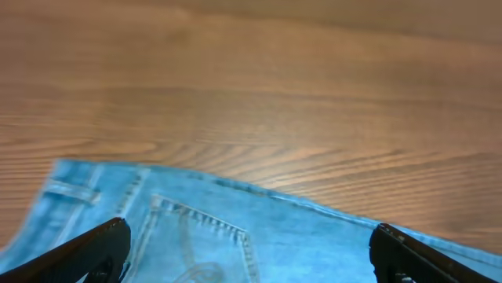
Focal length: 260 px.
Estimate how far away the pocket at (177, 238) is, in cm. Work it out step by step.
True size: about 12.2 cm
Opposite edges: (139, 238), (248, 240)
Apparent size = sqrt((248 - 139)^2 + (240 - 238)^2) = 109 px
Distance = focal length * true size / apparent size = 260 * 12.2 / 109 = 29.1 cm
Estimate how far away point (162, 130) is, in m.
0.348
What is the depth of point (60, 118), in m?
0.331
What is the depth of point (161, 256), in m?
0.274
